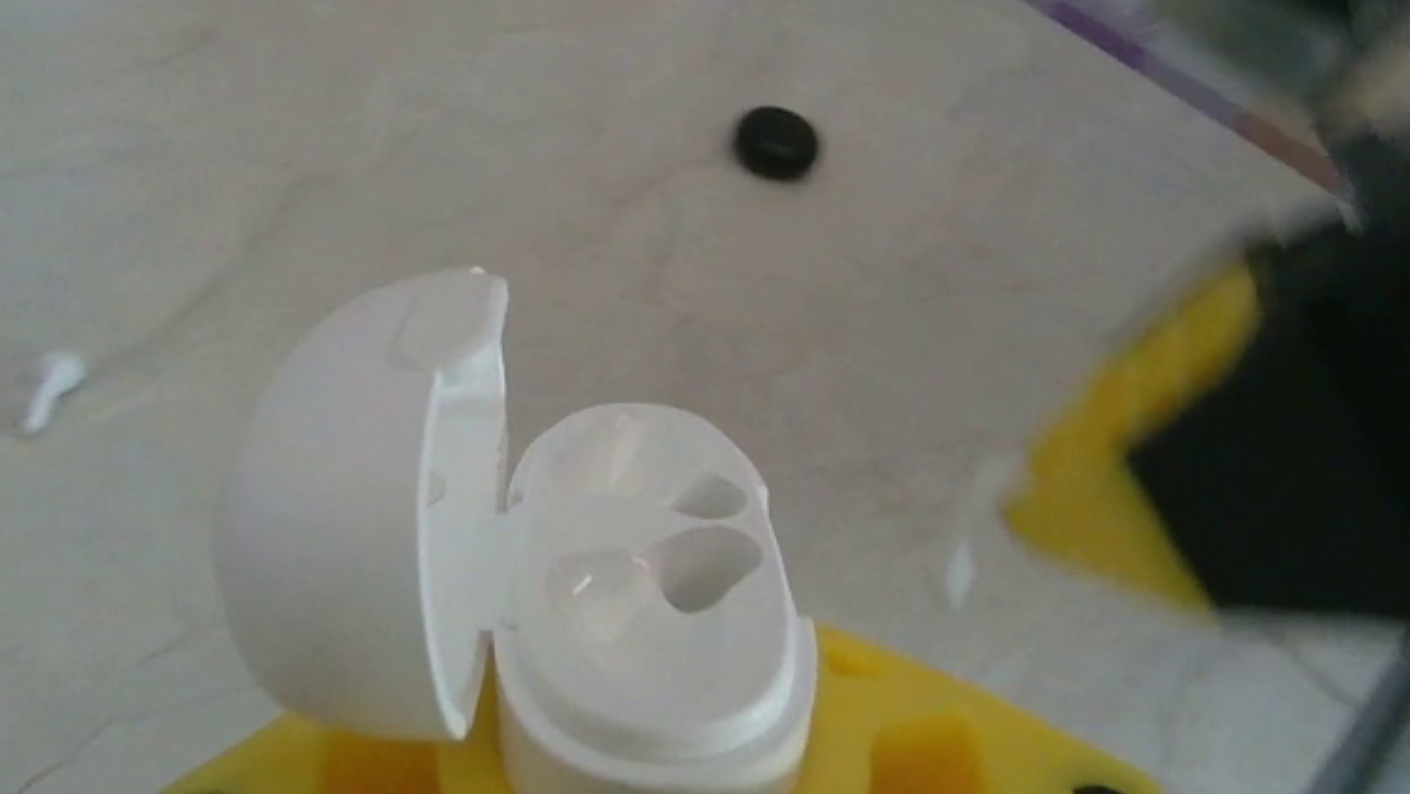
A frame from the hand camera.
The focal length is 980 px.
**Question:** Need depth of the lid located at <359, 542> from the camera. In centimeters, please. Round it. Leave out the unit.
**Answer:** 6

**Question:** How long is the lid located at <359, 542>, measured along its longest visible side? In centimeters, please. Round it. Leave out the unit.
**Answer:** 3

